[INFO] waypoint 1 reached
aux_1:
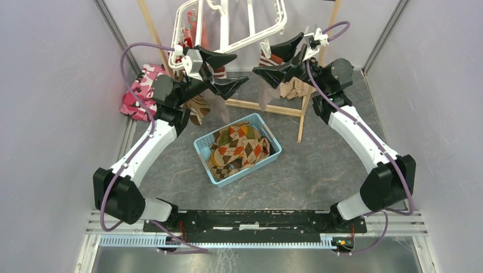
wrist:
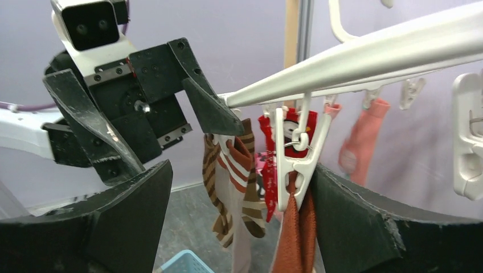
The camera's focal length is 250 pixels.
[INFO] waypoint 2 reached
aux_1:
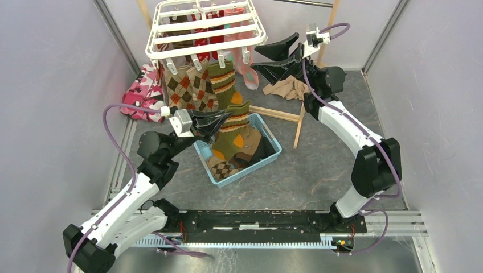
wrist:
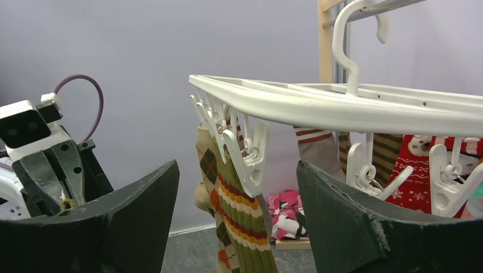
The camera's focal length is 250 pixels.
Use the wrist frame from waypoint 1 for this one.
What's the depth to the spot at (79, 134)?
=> roughly 0.196 metres
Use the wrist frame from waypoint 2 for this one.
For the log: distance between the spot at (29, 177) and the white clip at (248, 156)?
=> roughly 0.243 metres
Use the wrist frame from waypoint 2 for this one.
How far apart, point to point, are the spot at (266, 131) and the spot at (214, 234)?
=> roughly 0.684 metres
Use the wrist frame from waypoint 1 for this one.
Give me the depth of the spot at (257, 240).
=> roughly 0.635 metres
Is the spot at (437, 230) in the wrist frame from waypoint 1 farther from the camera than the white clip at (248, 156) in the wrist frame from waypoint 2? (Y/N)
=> N
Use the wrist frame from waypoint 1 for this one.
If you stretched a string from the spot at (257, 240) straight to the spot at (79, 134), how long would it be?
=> roughly 0.543 metres
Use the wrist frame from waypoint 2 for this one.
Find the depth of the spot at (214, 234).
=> roughly 0.769 metres
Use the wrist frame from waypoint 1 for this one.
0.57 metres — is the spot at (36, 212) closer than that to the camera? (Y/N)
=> N
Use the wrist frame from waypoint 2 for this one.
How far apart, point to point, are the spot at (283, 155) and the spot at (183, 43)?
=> roughly 0.481 metres
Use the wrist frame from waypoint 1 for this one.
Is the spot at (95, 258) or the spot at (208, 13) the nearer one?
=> the spot at (95, 258)
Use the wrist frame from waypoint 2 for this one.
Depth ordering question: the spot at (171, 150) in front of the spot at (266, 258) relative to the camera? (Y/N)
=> N
